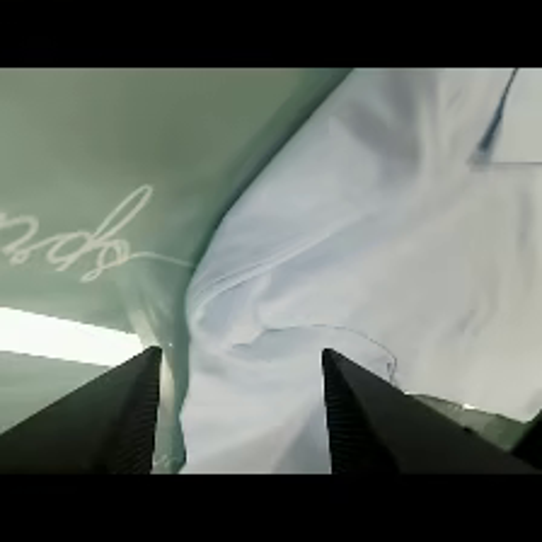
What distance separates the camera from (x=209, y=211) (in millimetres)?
241

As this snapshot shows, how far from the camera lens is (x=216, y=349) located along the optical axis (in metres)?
0.291

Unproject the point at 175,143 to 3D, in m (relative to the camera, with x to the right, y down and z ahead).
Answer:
(-0.028, -0.050, 0.214)

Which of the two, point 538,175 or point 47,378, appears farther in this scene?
point 538,175

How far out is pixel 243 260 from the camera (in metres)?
0.269

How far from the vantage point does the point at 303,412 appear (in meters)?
0.380

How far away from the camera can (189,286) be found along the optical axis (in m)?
0.258

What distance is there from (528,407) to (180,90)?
63.9 centimetres

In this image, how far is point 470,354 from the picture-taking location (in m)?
0.496

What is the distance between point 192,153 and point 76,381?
0.358 ft

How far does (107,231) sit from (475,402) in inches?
18.49

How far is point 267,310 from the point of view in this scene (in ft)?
0.975

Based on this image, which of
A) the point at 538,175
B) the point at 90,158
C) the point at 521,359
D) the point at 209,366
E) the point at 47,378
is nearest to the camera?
the point at 90,158

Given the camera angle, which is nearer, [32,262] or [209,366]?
[32,262]

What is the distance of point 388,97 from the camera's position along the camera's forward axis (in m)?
0.268

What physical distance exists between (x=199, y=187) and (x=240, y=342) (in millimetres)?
97

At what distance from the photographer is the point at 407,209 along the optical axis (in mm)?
323

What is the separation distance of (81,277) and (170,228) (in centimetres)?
4.0

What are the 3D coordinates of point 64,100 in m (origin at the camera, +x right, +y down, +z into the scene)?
(-0.059, -0.057, 0.182)

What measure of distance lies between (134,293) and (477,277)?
279 millimetres

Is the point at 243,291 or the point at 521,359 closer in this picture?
the point at 243,291

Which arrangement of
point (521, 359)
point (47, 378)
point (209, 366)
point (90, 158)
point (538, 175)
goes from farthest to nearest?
point (521, 359) > point (538, 175) > point (209, 366) > point (47, 378) > point (90, 158)

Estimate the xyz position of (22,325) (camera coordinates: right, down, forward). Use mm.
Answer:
(-86, 17, 219)
